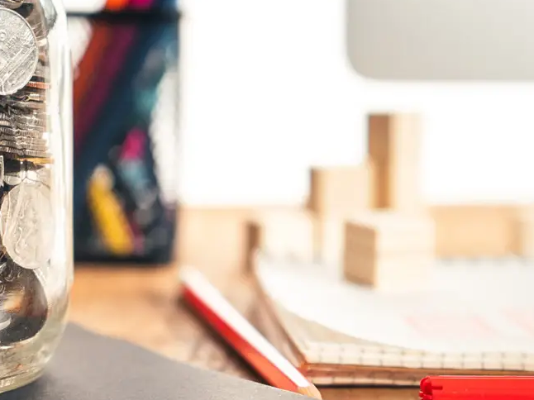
To pick up the colored pencil located at [242, 334], how wide is it across, in cm? No need to be exact.
Answer: 1 cm
Between the black mesh pencil holder located at [126, 135] and the colored pencil located at [242, 334], how far is it, in cm? No need to be exact.
Answer: 18 cm
longest dimension the black mesh pencil holder located at [126, 135]
Give it in cm. No need to be exact.
Answer: 10 cm
i need the depth for the colored pencil located at [242, 334]
Give it in cm. No need to be exact.
Answer: 46 cm
What's the camera depth reading for the black mesh pencil holder located at [126, 135], in cm? No need to be exact.
Answer: 63 cm
